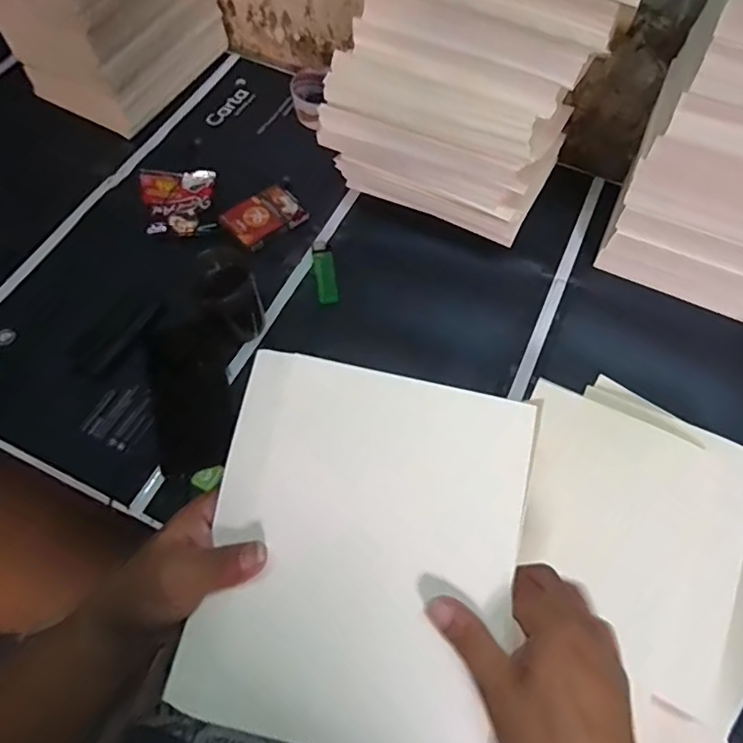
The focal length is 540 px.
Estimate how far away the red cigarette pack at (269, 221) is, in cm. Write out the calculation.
Edge pixels: (231, 235), (297, 199)
Real size ~ 9.2 cm
Apparent size = sqrt((297 - 231)**2 + (235 - 199)**2) = 75 px
Depth = focal length * real size / apparent size = 540 * 9.2 / 75 = 66.2 cm
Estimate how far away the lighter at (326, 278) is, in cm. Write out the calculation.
Edge pixels: (320, 247), (328, 305)
Real size ~ 6.9 cm
Apparent size = sqrt((328 - 320)**2 + (305 - 247)**2) = 59 px
Depth = focal length * real size / apparent size = 540 * 6.9 / 59 = 63.2 cm
